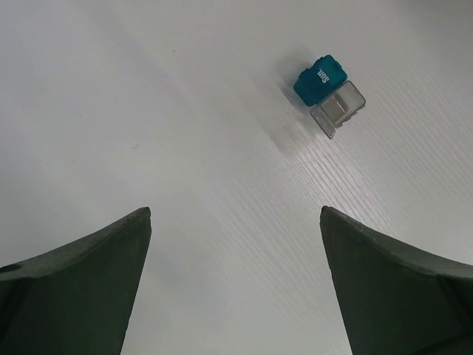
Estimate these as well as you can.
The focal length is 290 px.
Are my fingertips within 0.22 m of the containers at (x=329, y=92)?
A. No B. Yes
B
